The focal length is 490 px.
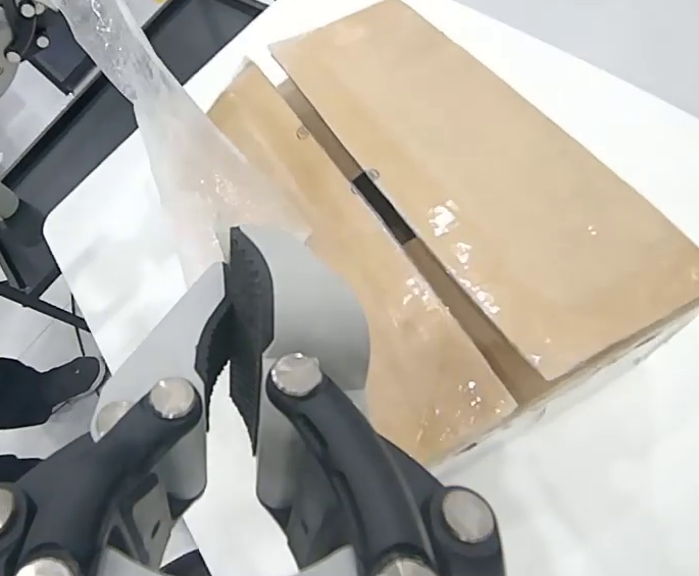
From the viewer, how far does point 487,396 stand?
10.87 inches

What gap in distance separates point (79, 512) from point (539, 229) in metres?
0.277

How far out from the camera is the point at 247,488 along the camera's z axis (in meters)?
0.460

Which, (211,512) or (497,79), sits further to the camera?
(211,512)

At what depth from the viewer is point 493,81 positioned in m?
0.354

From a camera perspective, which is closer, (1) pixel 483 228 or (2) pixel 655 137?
(1) pixel 483 228

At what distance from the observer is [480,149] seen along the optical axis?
326mm

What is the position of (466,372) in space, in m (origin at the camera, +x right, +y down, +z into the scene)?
(0.059, 0.048, 0.281)

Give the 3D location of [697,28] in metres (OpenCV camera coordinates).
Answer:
(0.793, -0.582, 1.185)

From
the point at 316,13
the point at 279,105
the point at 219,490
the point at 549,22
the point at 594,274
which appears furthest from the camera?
the point at 549,22

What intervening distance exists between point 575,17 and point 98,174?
1.225 meters

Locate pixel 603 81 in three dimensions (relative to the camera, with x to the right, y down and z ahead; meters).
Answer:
(0.251, -0.200, 0.518)

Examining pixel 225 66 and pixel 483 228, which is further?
pixel 225 66

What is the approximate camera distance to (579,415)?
426mm

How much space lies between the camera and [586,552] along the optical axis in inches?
15.55

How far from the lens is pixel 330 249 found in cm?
32.2

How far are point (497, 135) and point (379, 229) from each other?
0.330 ft

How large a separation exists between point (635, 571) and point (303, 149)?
36.9cm

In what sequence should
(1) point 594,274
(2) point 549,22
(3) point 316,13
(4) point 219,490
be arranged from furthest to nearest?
(2) point 549,22 → (3) point 316,13 → (4) point 219,490 → (1) point 594,274

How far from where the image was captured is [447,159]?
32.2 centimetres

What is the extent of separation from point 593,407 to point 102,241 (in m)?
0.554

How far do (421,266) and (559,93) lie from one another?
13.03 inches

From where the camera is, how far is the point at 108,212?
0.609 meters
